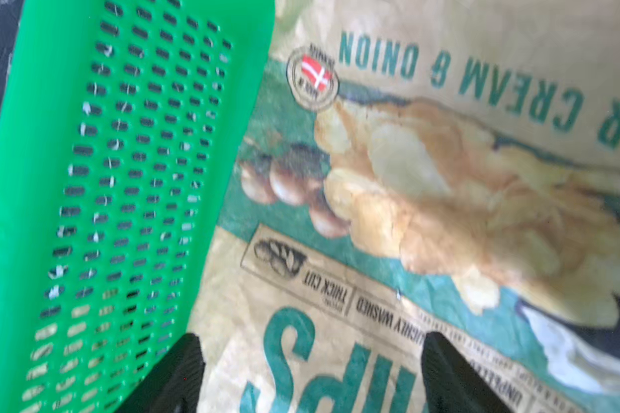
Quick one: is the green basket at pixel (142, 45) leftward of the tool tip?
Answer:
yep
in gripper frame, up/down to the green basket? No need to be exact.
Answer:
up by 6 cm
how far forward along the approach axis is the green basket relative to the finger tips
No need to be exact.
Answer:
8 cm
